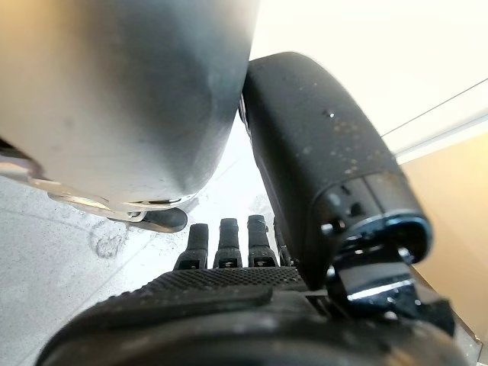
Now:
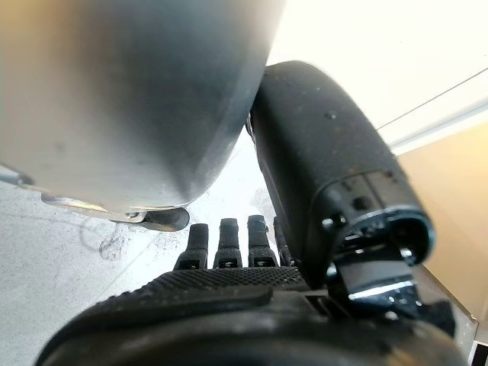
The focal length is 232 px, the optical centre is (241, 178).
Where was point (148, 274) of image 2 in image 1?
[142, 274]
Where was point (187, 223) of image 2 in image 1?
[184, 225]
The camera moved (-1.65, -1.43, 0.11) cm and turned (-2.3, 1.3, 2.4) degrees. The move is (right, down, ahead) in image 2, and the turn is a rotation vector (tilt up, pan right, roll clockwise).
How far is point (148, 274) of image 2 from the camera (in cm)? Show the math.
Match in image 1: (142, 274)
Lens distortion: small
With the camera's turn undone = (142, 274) rotated by (2.3, -1.3, -2.4) degrees = (141, 268)
Disparity in x = 141 - 148 = -7 px, too small to triangulate
Depth by eye ≈ 64.3 cm
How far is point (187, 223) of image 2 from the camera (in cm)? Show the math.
Match in image 1: (184, 225)
Lens distortion: small
With the camera's turn undone = (184, 225) rotated by (2.3, -1.3, -2.4) degrees = (181, 218)
Disparity in x = 181 - 187 = -6 px, too small to triangulate
Depth by eye ≈ 65.7 cm
